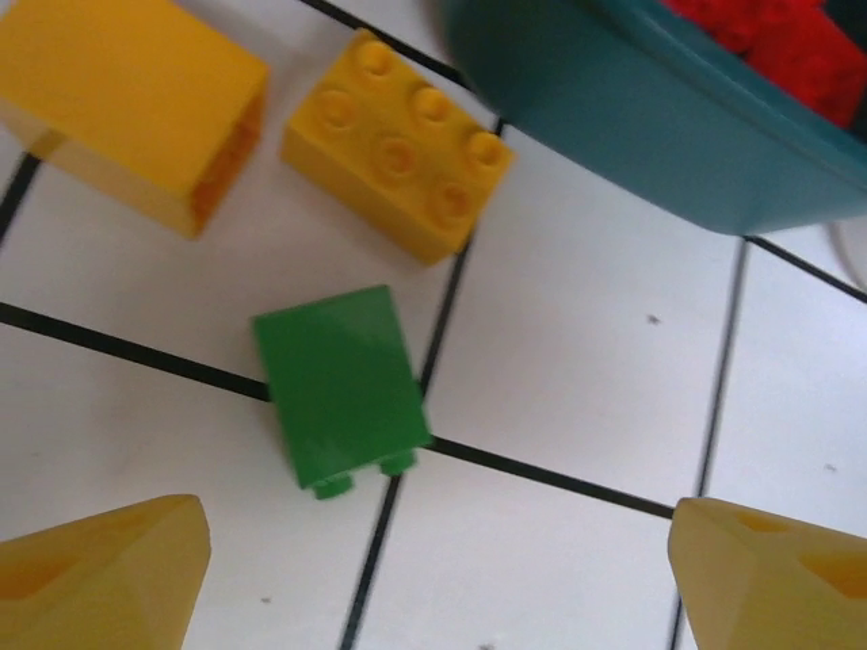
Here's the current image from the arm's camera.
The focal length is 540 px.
> With y pointing up, when moving the mouse from the yellow-orange lego near column 377, row 136 to the green lego near column 342, row 385, is the vertical offset negative or positive?
Negative.
> Right or left: which direction should I push the teal container near column 612, row 81 to close its gap with the photo's centre line?
Left.
